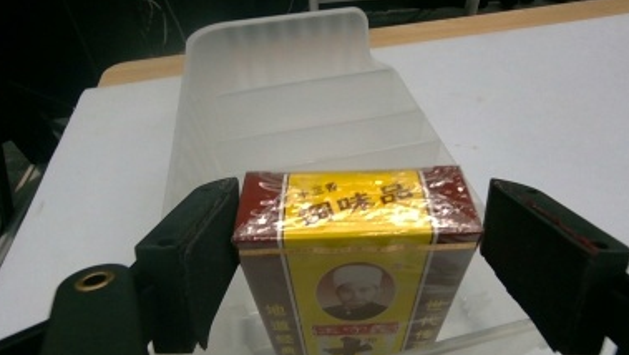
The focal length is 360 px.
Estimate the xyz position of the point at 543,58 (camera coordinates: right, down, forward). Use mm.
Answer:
(242, -125, 369)

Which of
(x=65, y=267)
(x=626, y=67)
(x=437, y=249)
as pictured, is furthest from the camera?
(x=626, y=67)

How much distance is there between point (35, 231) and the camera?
24.8 centimetres

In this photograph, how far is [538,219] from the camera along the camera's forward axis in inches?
2.94

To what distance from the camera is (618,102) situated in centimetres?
31.3

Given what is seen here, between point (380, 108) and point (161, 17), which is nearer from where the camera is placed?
point (380, 108)

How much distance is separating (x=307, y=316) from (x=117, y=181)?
0.241m

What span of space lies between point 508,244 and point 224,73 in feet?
0.739

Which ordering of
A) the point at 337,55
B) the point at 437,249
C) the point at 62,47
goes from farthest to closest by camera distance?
the point at 62,47 → the point at 337,55 → the point at 437,249

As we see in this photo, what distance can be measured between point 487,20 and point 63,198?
0.514 meters

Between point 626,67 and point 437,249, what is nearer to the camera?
point 437,249

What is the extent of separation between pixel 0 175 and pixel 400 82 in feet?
3.987

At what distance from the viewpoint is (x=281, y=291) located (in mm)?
82

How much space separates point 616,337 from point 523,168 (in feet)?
0.748

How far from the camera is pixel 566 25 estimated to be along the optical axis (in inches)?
16.61

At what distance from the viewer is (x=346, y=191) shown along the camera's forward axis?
0.090m

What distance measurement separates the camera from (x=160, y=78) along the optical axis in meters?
0.382

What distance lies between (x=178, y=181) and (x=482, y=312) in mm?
167

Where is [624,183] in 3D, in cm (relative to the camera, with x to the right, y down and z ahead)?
(22.2, 0.4, 24.7)

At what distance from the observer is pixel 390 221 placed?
0.083 meters

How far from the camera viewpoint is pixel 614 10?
0.469m

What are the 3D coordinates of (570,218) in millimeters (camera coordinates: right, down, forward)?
(54, 9, 73)

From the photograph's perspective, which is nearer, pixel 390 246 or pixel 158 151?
pixel 390 246
